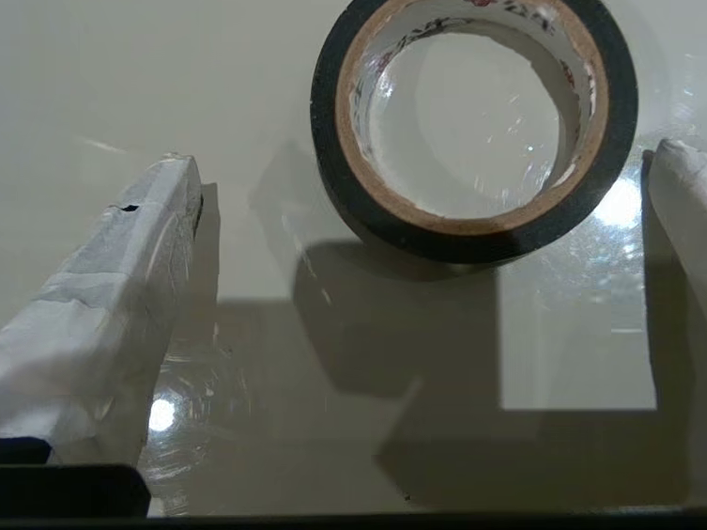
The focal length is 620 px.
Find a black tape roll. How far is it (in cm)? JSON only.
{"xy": [465, 249], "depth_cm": 12.5}
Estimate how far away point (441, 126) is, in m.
0.145
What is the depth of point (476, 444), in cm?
13.7
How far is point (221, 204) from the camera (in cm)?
15.2
